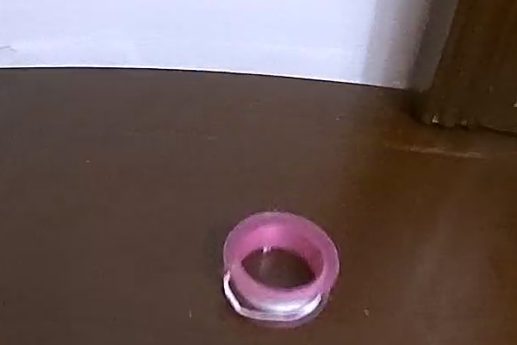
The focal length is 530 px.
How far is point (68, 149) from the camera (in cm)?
25.8
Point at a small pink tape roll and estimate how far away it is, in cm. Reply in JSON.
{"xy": [252, 299], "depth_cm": 19.4}
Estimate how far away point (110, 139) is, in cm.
26.4
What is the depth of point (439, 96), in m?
0.279
